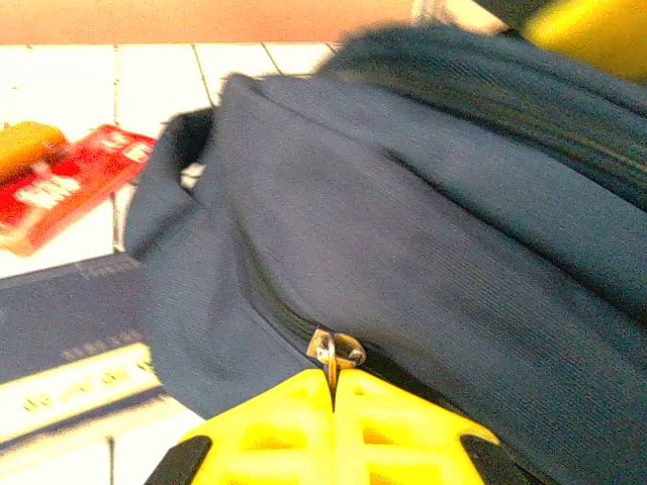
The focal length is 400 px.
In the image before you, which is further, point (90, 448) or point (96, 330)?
point (96, 330)

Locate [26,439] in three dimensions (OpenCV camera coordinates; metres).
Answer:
(-0.146, 0.095, 0.195)

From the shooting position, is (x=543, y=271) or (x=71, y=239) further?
(x=71, y=239)

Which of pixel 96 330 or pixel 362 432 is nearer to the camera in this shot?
pixel 362 432

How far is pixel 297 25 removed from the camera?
2.165ft

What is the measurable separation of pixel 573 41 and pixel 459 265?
0.054 m

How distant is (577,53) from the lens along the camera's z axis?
0.087 meters

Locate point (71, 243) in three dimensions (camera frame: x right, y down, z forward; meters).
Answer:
(-0.186, -0.003, 0.292)

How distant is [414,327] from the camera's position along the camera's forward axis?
0.295ft

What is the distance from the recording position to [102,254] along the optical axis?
0.288 metres

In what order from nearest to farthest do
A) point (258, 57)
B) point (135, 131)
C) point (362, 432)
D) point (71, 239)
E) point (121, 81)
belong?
point (362, 432)
point (71, 239)
point (135, 131)
point (121, 81)
point (258, 57)

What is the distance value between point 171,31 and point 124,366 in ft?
1.830

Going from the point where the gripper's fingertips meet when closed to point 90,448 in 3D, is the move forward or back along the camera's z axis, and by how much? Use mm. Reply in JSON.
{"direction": "forward", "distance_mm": 109}

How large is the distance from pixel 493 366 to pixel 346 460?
1.65 inches

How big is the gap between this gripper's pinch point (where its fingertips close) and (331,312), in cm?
2.0

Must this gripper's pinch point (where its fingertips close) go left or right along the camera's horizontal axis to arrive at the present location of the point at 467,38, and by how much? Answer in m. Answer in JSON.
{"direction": "right", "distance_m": 0.032}

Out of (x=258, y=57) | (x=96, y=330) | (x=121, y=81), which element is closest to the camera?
(x=96, y=330)

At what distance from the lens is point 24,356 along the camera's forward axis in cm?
22.6

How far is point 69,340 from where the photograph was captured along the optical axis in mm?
235

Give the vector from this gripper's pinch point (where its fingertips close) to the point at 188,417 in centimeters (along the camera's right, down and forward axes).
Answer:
(-7.5, 5.9, 12.3)

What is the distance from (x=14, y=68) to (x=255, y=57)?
0.949ft

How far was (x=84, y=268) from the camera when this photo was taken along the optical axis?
27.7 centimetres

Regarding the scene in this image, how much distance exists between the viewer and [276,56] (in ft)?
1.870

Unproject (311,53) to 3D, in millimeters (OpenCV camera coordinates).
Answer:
(-17, -288, 590)

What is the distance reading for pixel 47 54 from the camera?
0.498 metres

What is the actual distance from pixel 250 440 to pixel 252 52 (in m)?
0.597

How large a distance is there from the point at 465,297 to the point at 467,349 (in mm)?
11
